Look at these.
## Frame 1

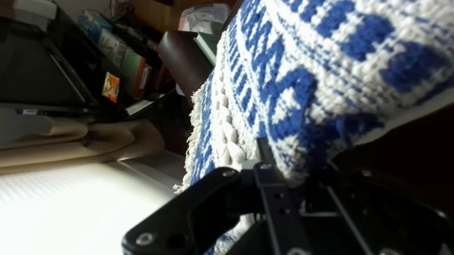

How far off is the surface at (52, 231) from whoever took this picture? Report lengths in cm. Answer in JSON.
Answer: {"value_cm": 67.2}
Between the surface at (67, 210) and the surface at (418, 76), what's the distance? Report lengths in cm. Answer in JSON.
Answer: {"value_cm": 91.1}
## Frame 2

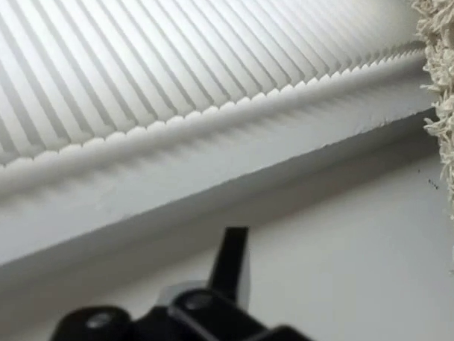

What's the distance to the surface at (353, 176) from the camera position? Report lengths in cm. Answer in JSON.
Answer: {"value_cm": 67.7}
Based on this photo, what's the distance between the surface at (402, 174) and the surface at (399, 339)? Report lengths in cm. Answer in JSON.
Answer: {"value_cm": 23.0}
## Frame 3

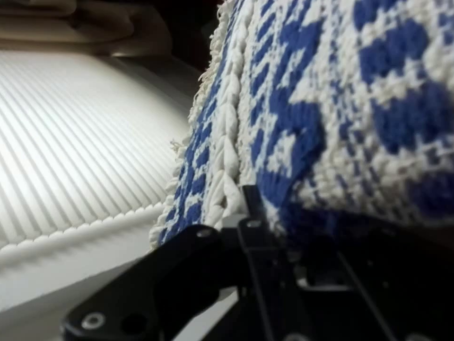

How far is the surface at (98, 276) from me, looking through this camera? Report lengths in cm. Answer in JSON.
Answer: {"value_cm": 52.6}
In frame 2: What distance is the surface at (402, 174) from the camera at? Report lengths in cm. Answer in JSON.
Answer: {"value_cm": 69.5}
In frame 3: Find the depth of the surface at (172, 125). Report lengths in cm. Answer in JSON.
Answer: {"value_cm": 95.9}
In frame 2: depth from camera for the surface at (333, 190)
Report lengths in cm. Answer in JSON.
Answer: {"value_cm": 65.9}
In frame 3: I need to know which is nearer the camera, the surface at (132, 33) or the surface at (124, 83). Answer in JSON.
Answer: {"value": "surface at (124, 83)"}
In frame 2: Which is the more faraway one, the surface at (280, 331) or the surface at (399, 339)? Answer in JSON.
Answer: {"value": "surface at (399, 339)"}
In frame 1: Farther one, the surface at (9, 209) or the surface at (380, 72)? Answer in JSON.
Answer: {"value": "surface at (9, 209)"}
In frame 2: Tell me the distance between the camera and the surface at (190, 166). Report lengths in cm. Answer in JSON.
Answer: {"value_cm": 59.0}
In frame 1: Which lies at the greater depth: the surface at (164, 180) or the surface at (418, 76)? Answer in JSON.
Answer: {"value": "surface at (164, 180)"}
